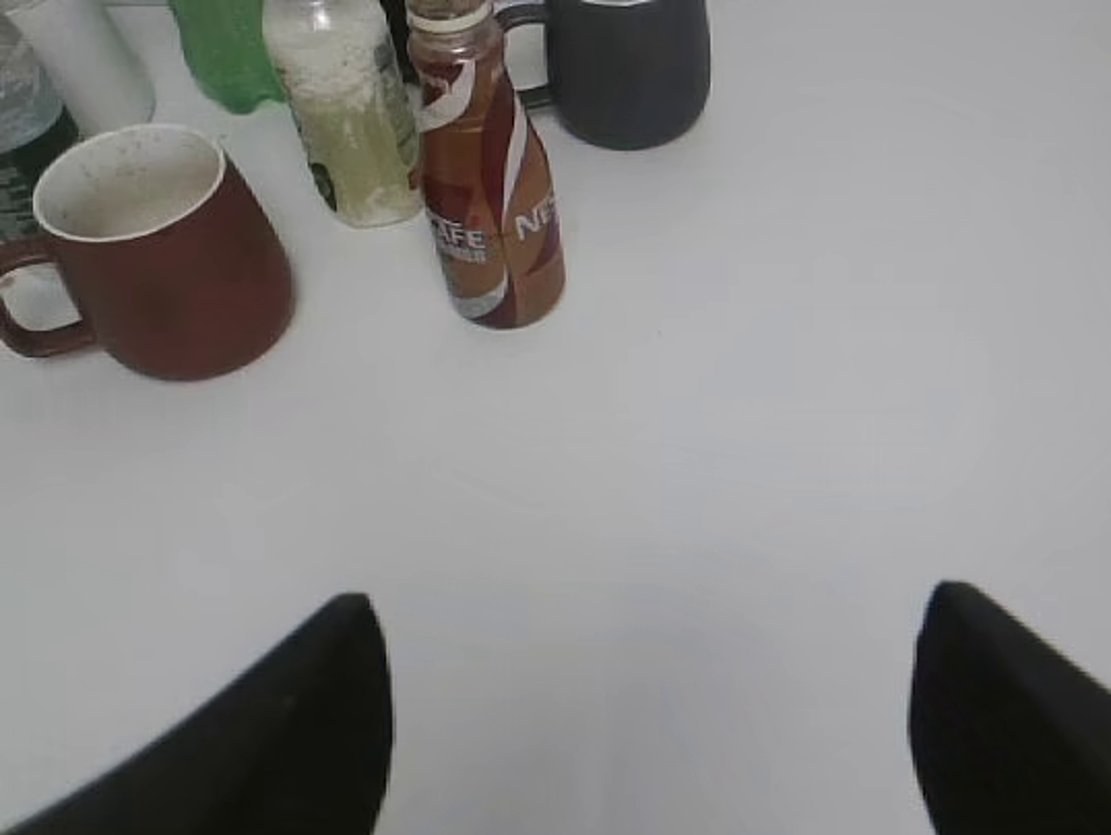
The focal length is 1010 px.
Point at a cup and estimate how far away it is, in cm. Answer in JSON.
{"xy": [162, 246], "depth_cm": 39.9}
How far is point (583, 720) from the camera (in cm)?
35.4
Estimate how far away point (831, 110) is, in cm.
56.0
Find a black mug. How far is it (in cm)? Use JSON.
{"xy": [626, 60], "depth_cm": 50.3}
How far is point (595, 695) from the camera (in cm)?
35.9
